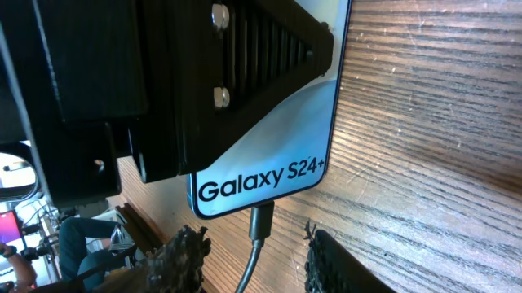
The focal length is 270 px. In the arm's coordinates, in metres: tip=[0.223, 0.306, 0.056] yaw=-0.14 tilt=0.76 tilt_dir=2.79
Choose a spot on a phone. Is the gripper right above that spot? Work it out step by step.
Phone: at (272, 165)
Going straight down, the gripper lands at: (344, 185)
Error right in the picture: about -0.020 m
Error up in the picture: about 0.016 m
Picture right, in the arm's axes = (cos(yaw), sin(yaw)) = (cos(-0.14), sin(-0.14)) = (0.990, -0.140)
Picture up, in the arm's axes = (-sin(yaw), cos(yaw)) = (0.140, 0.990)
Move = error right * picture right + error up * picture up = -0.020 * (0.990, -0.140) + 0.016 * (0.140, 0.990) = (-0.018, 0.019) m
New position = tip + move = (0.223, 0.306) + (-0.018, 0.019) = (0.205, 0.325) m
Length of the move = sqrt((-0.018)^2 + 0.019^2) = 0.026 m
Lined up (within 0.02 m)? 0.026 >= 0.02, so no
